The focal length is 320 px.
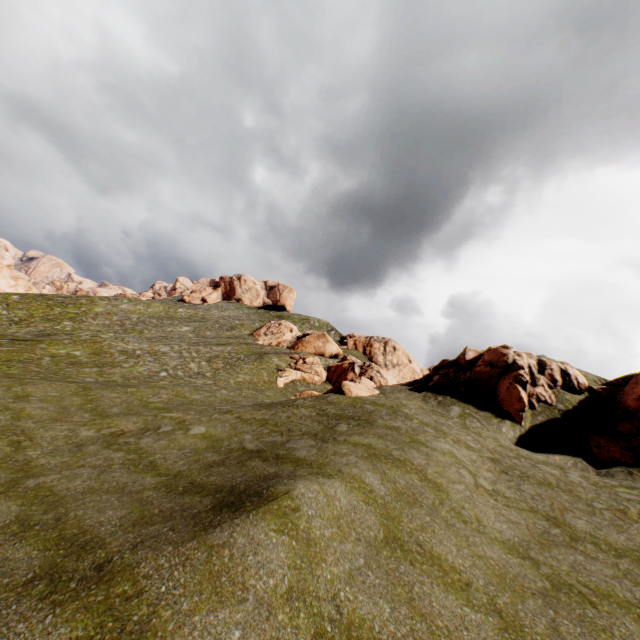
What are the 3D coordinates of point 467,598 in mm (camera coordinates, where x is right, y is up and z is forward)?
(3156, -5960, 6848)

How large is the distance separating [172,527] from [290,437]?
28.2ft

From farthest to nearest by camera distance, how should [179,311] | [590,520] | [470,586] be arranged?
[179,311] > [590,520] > [470,586]

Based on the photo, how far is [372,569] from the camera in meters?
6.92

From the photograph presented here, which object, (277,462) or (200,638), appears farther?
(277,462)

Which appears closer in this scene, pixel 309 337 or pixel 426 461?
pixel 426 461

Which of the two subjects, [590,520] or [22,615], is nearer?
[22,615]

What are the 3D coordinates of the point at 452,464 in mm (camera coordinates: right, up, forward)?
(5454, -5948, 13172)

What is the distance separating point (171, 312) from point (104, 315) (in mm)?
15745

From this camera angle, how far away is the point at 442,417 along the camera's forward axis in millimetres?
20406

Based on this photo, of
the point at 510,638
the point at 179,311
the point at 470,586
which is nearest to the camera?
the point at 510,638

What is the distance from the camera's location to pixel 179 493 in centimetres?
917

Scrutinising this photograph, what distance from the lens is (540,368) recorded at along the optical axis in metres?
24.8

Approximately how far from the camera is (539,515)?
11336 mm

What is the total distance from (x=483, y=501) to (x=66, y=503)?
13.0 meters

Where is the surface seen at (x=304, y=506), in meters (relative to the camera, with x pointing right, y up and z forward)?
(-0.37, -4.47, 7.68)

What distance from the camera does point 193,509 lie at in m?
7.88

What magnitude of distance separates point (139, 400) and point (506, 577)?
69.8 ft

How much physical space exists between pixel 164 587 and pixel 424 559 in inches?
226

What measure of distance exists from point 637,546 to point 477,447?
22.5ft

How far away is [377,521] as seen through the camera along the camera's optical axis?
8.40m

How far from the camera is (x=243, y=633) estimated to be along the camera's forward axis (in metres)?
4.87

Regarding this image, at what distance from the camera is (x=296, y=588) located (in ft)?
19.1
